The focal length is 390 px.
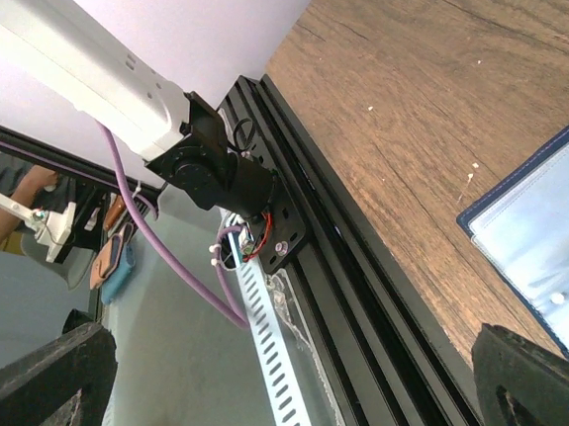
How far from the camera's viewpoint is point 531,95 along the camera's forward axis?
0.262 meters

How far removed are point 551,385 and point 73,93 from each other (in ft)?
1.108

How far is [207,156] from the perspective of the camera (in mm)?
365

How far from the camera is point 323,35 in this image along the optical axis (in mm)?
506

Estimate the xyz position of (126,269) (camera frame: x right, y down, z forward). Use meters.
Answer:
(-0.297, 0.106, 0.726)

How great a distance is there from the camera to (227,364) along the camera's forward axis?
41.6cm

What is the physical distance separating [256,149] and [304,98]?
0.298 ft

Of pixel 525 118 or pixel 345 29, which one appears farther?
pixel 345 29

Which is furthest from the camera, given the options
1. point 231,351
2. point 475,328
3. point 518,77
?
point 231,351

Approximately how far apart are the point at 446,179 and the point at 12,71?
625 mm

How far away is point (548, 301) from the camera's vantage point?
206 millimetres

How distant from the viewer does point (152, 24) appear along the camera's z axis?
0.587m

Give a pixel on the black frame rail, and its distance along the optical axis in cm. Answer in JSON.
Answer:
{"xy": [368, 268], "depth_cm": 32.5}

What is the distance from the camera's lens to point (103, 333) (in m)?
0.091

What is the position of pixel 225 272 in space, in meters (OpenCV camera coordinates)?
(-0.073, 0.073, 0.480)

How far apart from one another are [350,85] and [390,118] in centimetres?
8.7

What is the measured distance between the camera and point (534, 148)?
0.249 meters

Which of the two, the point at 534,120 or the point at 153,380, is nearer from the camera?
the point at 534,120
